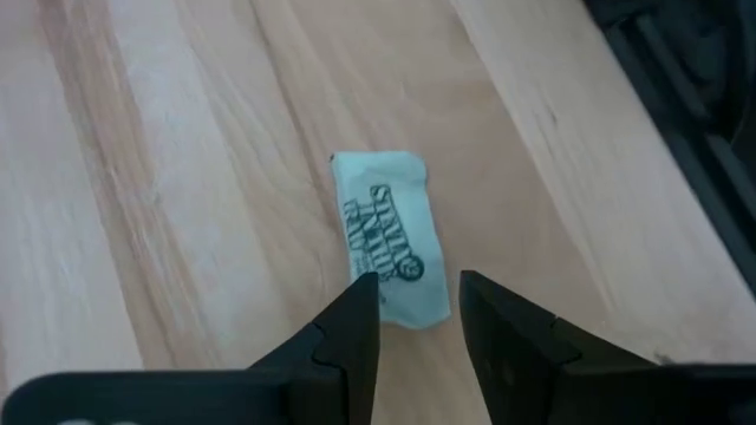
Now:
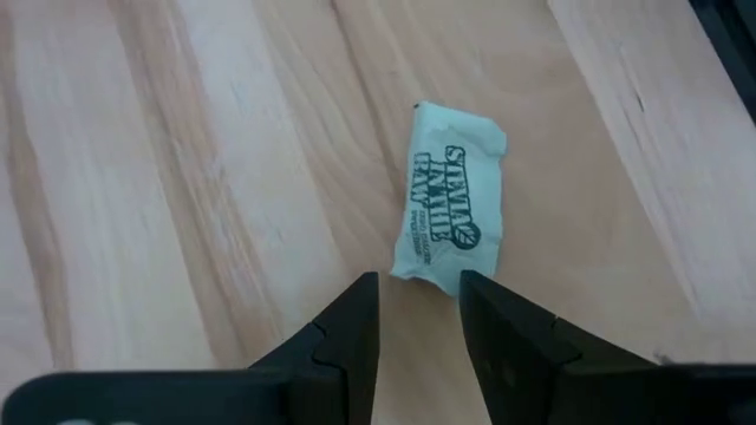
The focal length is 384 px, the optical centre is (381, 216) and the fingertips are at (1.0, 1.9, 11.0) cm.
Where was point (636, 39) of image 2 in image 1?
[547, 60]
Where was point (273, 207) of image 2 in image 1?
[207, 230]
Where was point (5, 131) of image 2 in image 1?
out of view
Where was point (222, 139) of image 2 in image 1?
[158, 166]
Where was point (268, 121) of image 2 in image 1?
[202, 148]
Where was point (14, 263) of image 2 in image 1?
out of view
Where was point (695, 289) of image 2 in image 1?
[609, 290]
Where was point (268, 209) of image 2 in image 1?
[202, 233]
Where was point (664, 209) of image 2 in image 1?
[579, 218]
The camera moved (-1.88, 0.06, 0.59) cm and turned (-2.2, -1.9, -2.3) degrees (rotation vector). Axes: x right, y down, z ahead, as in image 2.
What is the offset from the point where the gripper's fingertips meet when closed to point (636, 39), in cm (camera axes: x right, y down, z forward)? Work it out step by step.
In image 1: (547, 60)
Lens distortion: small
Without the rotation = (547, 60) rotated by (2.2, 1.9, 2.3) degrees = (572, 47)
Shift in x = 572 − 636 = -64 px
Pixels from centre = 572 − 381 = 191 px
Depth = (focal length × move right − pixels from centre × move ahead) / shift = (384 × (-1.88) − 191 × 0.59) / (-64) = (-721.92 − 112.69) / (-64) = -834.61 / (-64) = 13.0 cm
Right of the camera ≈ 8.8 cm
Down from the camera ≈ -6.1 cm
From the fingertips = (right, down, depth) − fingertips = (8.8, -6.1, 13.0) − (1.0, 1.9, 11.0) = (7.8, -8.0, 2.0) cm
Between the fingers? no
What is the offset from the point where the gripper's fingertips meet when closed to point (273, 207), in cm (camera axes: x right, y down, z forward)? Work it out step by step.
In image 1: (207, 230)
Lens distortion: small
Without the rotation = (207, 230) rotated by (2.2, 1.9, 2.3) degrees = (222, 209)
Shift in x = 222 − 273 = -51 px
Pixels from centre = 222 − 381 = -159 px
Depth = (focal length × move right − pixels from centre × move ahead) / shift = (384 × (-1.88) − (-159) × 0.59) / (-51) = (-721.92 − (-93.81)) / (-51) = -628.11 / (-51) = 12.3 cm
Right of the camera = (x − centre x) × depth / focal length = (273 − 381) × 12.3 / 384 = -3.5 cm
Down from the camera = (y − centre y) × depth / focal length = (207 − 216) × 12.3 / 384 = -0.3 cm
From the fingertips = (right, down, depth) − fingertips = (-3.5, -0.3, 12.3) − (1.0, 1.9, 11.0) = (-4.5, -2.2, 1.3) cm
Between the fingers? no
